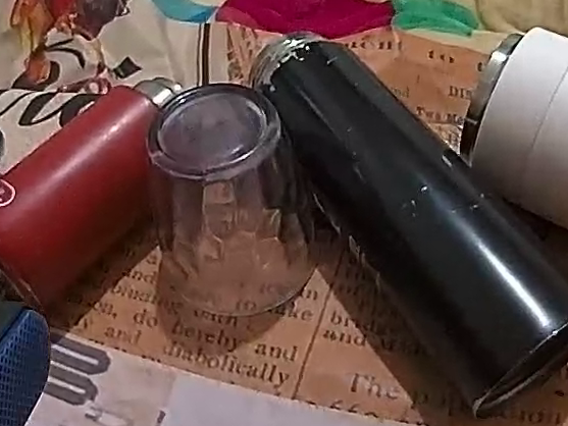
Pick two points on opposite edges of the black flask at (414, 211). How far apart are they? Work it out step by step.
Actual span ~ 5.5 cm
Opposite edges: (360, 252), (469, 170)
Span in pixels = sqrt((469 - 360)**2 + (252 - 170)**2) = 136 px
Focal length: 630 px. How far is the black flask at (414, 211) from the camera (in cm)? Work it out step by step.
Distance = focal length * actual span / span in pixels = 630 * 5.5 / 136 = 25.5 cm
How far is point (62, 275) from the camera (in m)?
0.262
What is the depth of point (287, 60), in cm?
30.9
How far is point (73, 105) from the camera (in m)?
0.394
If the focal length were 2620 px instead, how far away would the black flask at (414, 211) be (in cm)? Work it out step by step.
Distance = focal length * actual span / span in pixels = 2620 * 5.5 / 136 = 106.0 cm
